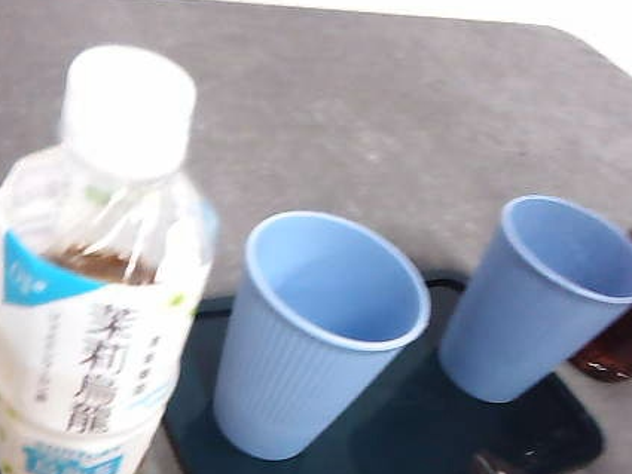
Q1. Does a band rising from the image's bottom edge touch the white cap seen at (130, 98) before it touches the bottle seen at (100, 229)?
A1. No

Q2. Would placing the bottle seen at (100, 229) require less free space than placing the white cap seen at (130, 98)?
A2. No

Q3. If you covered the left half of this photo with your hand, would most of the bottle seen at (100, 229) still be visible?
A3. No

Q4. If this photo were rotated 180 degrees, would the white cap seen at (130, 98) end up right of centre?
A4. Yes

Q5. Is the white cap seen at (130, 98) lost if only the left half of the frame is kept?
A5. No

